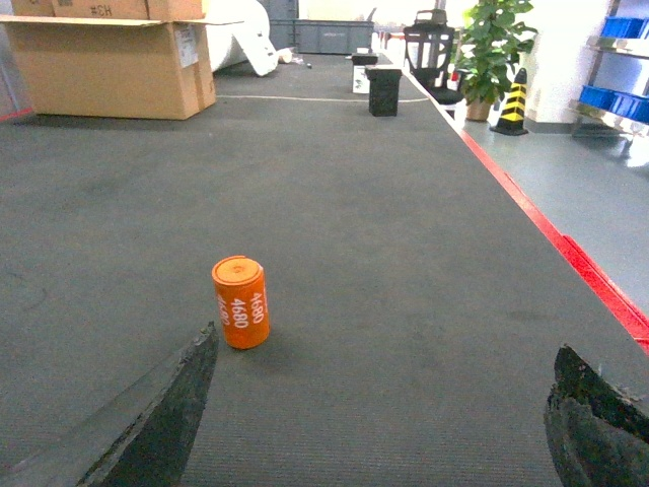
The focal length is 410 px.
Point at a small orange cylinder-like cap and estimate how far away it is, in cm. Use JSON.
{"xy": [237, 276], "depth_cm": 36.1}
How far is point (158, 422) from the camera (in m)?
0.074
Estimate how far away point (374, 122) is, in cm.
118.7
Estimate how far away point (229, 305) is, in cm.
36.3
